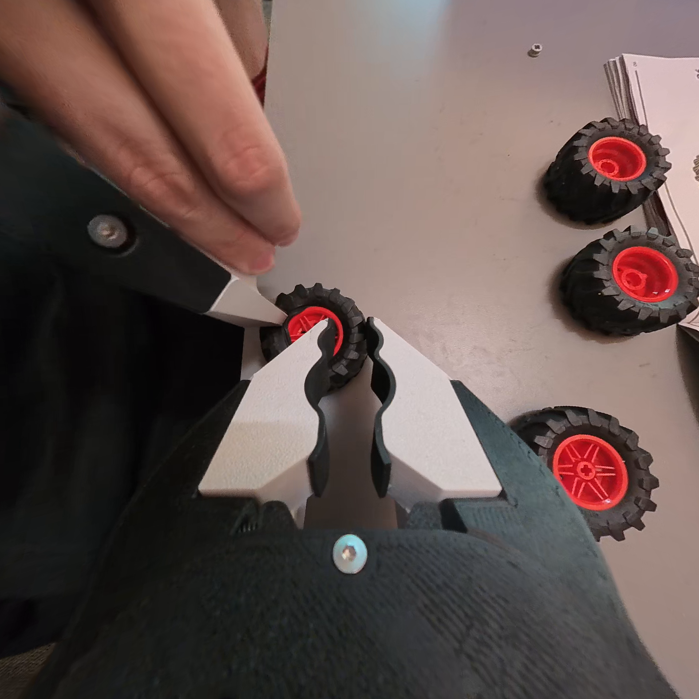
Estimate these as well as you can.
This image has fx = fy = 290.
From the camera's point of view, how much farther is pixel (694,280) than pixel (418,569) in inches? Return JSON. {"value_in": 3.8}
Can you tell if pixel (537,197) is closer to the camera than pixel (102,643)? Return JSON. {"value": false}
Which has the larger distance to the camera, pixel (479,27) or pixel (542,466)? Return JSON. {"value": "pixel (479,27)"}
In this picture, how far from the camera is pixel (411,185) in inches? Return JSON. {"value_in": 7.6}
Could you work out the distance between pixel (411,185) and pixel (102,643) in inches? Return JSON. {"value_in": 8.9}
